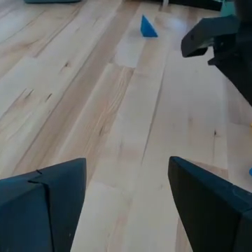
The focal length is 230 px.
the blue wedge at (149,26) L-R distance from jaws ... 69 mm to the right.
the blue wedge at (149,26) depth along approach from fingertips ... 362 mm.
Wrist image vertical direction from the gripper axis for the blue wedge at (149,26) ... Up.
